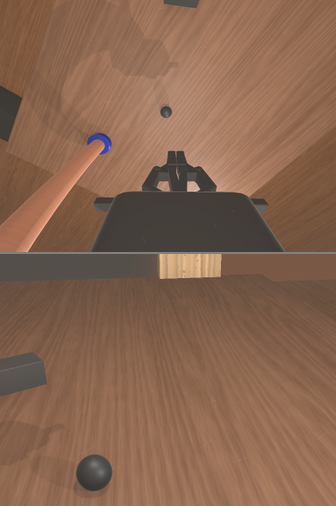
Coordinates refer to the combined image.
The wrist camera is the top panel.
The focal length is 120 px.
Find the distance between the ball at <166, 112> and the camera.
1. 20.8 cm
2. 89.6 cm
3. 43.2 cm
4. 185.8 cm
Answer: 3.
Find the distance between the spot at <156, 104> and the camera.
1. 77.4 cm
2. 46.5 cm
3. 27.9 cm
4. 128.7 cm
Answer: 2.
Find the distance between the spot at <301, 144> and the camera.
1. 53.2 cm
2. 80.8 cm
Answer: 1.
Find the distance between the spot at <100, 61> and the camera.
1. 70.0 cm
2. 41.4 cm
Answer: 2.
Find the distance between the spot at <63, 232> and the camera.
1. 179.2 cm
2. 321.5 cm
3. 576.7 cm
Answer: 1.
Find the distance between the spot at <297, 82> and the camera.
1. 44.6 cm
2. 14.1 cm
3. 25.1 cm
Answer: 1.
